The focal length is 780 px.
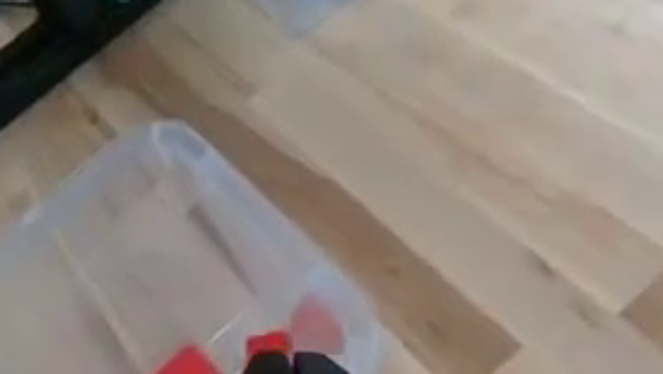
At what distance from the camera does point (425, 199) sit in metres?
0.492

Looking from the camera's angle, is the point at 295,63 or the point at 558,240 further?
the point at 295,63

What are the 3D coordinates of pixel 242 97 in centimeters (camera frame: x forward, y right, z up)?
(59.3, -6.8, 6.6)

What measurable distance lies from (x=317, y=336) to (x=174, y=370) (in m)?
0.086

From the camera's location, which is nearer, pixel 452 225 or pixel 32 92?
pixel 452 225

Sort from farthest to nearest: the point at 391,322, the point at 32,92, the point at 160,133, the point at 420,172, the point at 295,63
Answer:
the point at 32,92
the point at 295,63
the point at 420,172
the point at 391,322
the point at 160,133

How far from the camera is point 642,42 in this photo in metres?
0.513

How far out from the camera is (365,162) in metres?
0.521

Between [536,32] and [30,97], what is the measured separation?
41.5 centimetres

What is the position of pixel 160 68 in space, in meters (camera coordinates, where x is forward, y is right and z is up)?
(0.644, -0.142, 0.097)

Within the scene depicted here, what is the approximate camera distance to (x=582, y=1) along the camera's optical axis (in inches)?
21.57

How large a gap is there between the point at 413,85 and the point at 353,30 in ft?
0.263

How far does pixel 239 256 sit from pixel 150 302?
0.067 metres

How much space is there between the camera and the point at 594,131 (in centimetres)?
48.5

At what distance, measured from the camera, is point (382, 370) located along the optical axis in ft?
1.416

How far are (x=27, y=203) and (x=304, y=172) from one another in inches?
9.17

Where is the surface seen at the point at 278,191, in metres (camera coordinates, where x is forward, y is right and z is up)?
(0.529, -0.037, -0.004)

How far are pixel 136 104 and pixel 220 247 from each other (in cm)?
17.5

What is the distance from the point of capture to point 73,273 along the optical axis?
54.1cm

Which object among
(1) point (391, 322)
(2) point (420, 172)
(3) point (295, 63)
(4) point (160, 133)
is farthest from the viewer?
(3) point (295, 63)

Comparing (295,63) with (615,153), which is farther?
(295,63)

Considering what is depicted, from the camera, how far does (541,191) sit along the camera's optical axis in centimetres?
47.1

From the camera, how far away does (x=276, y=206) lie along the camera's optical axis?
522mm
